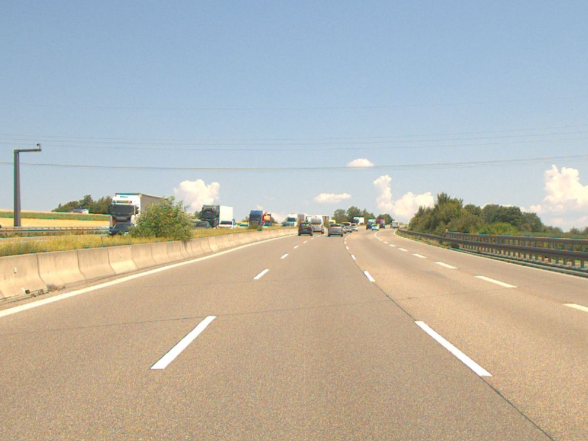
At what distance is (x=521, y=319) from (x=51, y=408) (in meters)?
10.5

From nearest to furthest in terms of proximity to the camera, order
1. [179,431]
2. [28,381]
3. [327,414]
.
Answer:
[179,431] → [327,414] → [28,381]

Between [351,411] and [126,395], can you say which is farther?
[126,395]

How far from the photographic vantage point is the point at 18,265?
19966mm

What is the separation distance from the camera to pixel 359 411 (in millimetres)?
7997

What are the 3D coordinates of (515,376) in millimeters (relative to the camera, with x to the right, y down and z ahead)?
(2340, 1565, 10021)

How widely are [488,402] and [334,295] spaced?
13.7m

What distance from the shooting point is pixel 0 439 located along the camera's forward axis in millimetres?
6978

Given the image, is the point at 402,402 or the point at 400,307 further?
the point at 400,307

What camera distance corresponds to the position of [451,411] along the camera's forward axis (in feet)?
26.3

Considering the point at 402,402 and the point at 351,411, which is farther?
the point at 402,402

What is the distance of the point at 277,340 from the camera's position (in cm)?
1304

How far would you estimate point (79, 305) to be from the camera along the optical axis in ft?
59.1

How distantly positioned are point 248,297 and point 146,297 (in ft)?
7.22

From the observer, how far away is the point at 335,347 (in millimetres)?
12418

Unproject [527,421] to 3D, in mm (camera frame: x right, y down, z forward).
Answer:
(1890, 1550, 7700)

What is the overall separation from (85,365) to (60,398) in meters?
2.12

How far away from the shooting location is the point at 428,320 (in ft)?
53.4

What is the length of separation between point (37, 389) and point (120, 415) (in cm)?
136

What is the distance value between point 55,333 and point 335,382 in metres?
5.37

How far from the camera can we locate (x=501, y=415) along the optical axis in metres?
7.87

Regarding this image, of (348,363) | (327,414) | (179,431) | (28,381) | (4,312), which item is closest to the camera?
(179,431)

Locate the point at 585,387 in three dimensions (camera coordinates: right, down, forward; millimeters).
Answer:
(2875, 1570, 9329)
